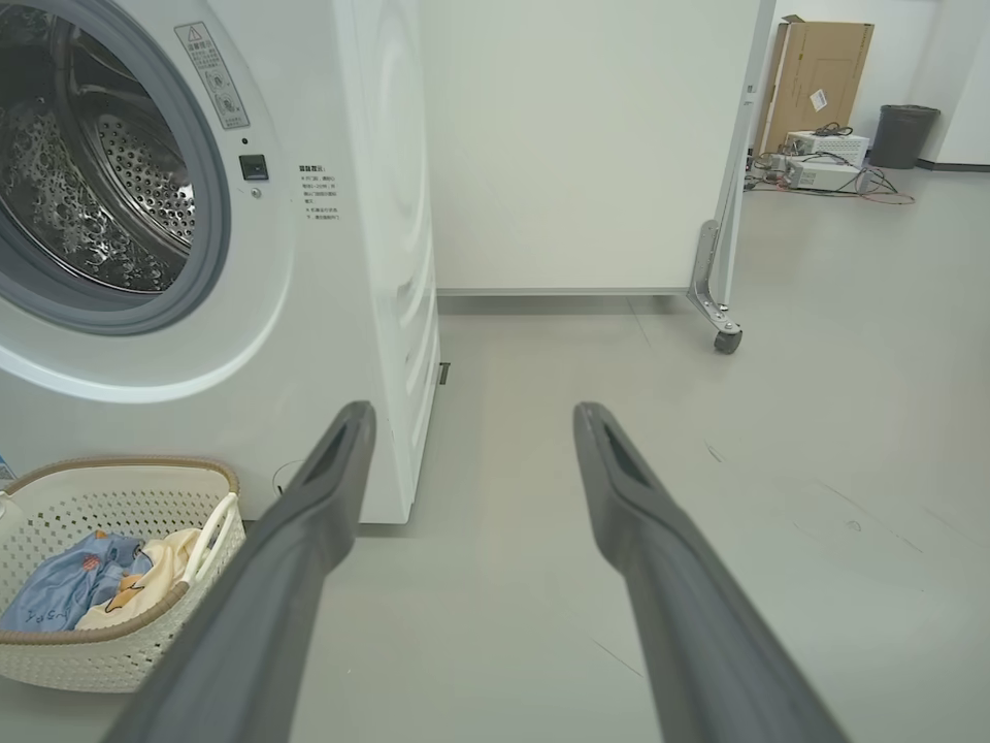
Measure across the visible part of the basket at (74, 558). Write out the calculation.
Actual size ~ 25.4 cm
Edge pixels: (74, 460), (74, 689)
Size in the image = 689 - 460 = 229 px
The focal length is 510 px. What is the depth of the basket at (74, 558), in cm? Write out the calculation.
Depth = focal length * actual size / size in the image = 510 * 25.4 / 229 = 56.6 cm
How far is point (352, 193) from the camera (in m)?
0.42
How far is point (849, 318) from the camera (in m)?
1.14
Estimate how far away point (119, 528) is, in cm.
63.8
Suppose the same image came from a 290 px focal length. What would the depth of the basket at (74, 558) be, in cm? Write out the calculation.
Depth = focal length * actual size / size in the image = 290 * 25.4 / 229 = 32.2 cm
